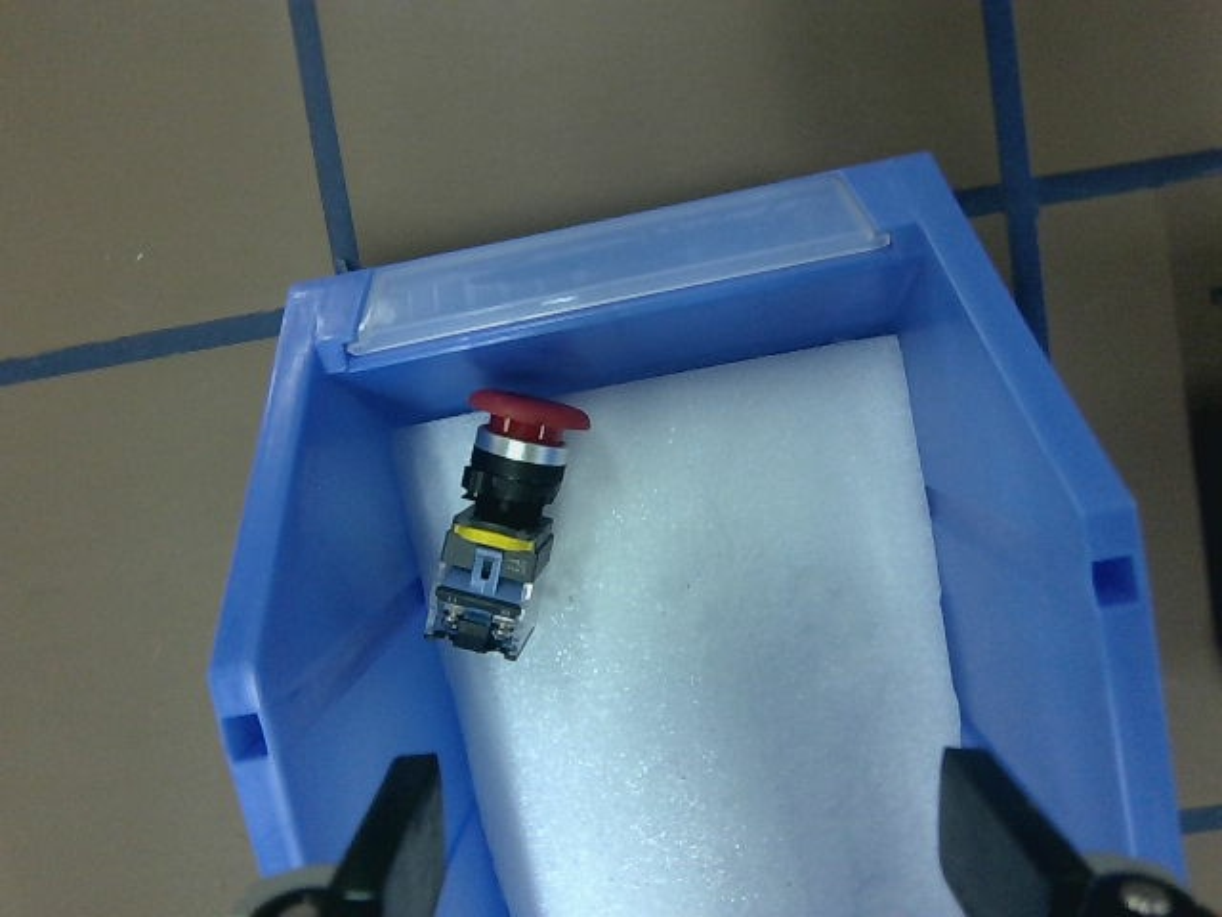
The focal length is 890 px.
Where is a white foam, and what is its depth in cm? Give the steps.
Location: (722, 717)
Edge pixels: (455, 694), (940, 621)
Size in pixels = √((940 - 455)² + (694 - 621)²) = 490 px
True size ≈ 16.5 cm
Depth = focal length · true size / size in pixels = 890 · 16.5 / 490 = 30.0 cm
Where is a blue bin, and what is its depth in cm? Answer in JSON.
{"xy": [329, 682], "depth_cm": 23.3}
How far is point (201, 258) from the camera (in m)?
0.31
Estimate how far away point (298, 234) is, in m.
0.31
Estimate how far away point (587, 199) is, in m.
0.30
